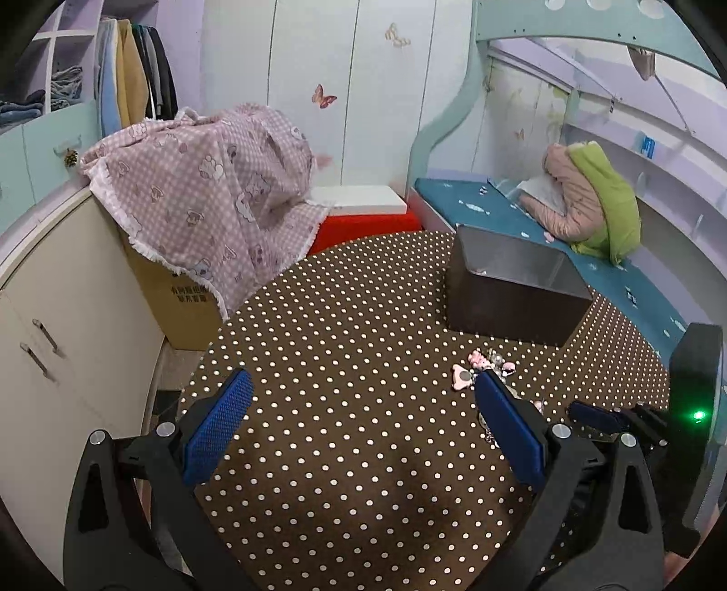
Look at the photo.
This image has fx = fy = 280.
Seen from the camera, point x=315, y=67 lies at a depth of 0.985m.
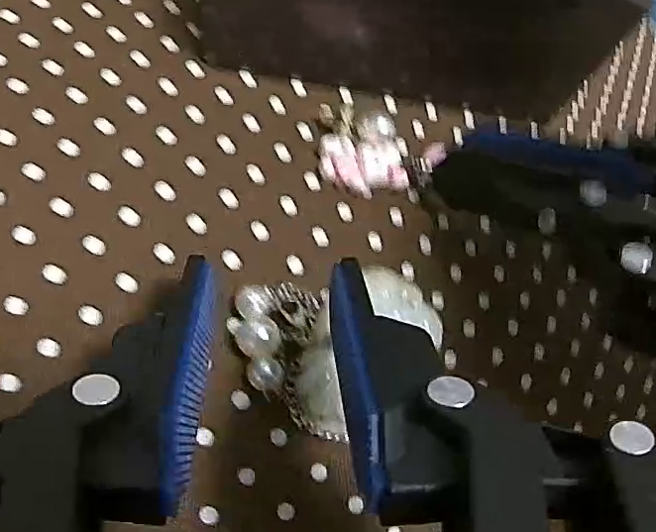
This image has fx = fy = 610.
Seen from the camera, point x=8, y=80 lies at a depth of 0.137m.
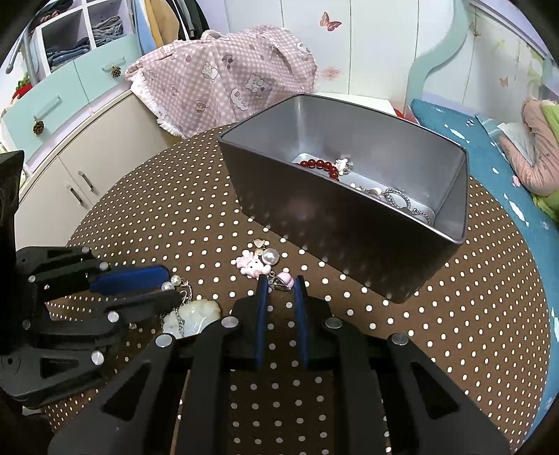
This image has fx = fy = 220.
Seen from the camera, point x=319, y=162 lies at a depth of 0.189m.
